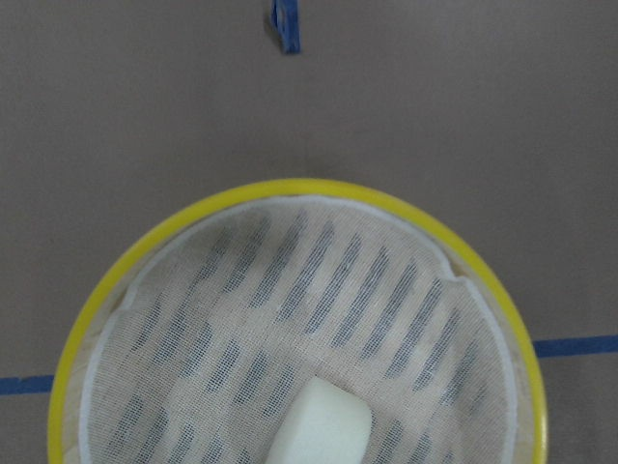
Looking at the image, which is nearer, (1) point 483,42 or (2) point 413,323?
(2) point 413,323

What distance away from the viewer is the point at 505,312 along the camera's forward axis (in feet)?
0.647

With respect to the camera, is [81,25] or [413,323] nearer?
[413,323]

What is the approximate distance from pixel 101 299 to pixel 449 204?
0.607ft

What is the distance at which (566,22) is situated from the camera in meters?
0.254

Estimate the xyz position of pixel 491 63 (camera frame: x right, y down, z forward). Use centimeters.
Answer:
(10.4, -9.7, 25.5)

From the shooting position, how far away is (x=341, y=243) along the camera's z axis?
0.229 meters

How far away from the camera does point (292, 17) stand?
0.253m

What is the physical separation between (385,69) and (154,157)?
140mm

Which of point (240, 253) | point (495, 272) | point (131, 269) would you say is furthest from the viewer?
point (495, 272)

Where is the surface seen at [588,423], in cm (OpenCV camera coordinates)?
(15.9, 10.8, 25.3)

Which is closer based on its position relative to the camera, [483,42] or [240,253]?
[240,253]

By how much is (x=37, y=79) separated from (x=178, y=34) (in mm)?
85

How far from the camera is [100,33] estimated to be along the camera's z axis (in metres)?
0.255

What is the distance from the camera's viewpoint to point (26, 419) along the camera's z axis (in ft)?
0.832

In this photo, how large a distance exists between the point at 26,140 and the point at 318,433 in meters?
0.227

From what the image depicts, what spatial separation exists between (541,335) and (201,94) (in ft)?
0.775

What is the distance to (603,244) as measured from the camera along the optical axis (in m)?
0.253

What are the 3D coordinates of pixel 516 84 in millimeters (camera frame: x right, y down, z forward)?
(118, -85, 255)

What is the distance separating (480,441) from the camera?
0.222 metres

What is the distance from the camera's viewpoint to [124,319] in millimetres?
220

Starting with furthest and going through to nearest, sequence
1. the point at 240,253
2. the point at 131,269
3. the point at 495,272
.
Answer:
the point at 495,272
the point at 240,253
the point at 131,269

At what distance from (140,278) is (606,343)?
0.256 metres
